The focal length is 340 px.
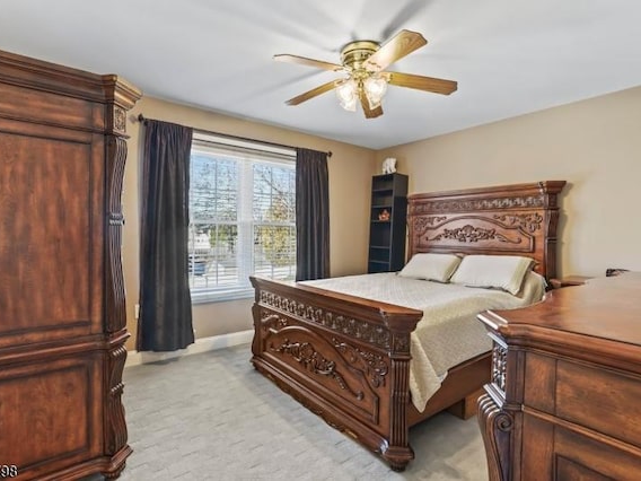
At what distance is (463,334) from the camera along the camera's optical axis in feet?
7.47

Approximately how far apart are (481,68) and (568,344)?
2.49 metres

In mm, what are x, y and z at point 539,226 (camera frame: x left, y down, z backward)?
(-2123, -136, -3348)

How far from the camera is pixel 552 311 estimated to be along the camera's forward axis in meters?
1.02

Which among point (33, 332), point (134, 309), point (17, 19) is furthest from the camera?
point (134, 309)

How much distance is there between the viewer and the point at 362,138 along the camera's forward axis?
4.56m

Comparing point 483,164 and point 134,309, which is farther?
point 483,164

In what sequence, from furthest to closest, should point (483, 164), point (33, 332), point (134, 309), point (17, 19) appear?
point (483, 164), point (134, 309), point (17, 19), point (33, 332)

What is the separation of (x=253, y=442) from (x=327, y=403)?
54 centimetres

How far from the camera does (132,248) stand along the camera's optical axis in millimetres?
3238

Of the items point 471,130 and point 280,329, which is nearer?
point 280,329

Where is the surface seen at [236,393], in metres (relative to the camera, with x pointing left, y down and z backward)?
(0.66, 1.21, -2.70)

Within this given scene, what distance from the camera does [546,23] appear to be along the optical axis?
2.04m

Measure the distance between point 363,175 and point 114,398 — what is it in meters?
4.09

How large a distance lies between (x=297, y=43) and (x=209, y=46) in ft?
1.99

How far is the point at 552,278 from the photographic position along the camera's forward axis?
329 centimetres

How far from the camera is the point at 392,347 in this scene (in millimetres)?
1883

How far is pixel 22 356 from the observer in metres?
1.49

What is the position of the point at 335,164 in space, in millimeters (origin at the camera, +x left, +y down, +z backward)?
(-207, -1041, -4702)

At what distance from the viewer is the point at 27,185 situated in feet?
4.94

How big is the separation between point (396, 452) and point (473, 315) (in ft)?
3.41

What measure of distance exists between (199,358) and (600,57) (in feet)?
13.6

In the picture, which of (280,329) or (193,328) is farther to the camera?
(193,328)
